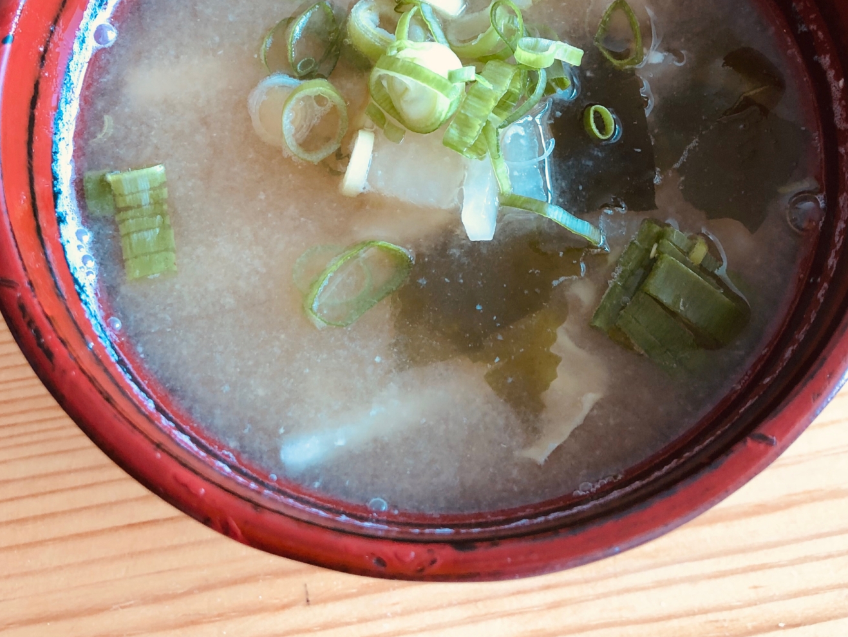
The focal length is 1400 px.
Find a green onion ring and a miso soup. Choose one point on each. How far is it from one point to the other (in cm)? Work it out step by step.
Green onion ring: at (319, 113), depth ≈ 18.2 cm
Miso soup: at (445, 172), depth ≈ 17.9 cm
Gap across the image ≈ 1.8 cm
Depth gap = 18.2 − 17.9 = 0.3 cm
Total distance = √(gap across the image² + depth gap²) = √(1.8² + 0.3²) = 1.8 cm
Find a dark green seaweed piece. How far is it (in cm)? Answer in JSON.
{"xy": [492, 307], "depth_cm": 17.8}
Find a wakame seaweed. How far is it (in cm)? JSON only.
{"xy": [729, 136], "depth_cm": 18.1}
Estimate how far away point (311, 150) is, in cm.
18.1
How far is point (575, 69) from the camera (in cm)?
18.7
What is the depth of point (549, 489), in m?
0.17
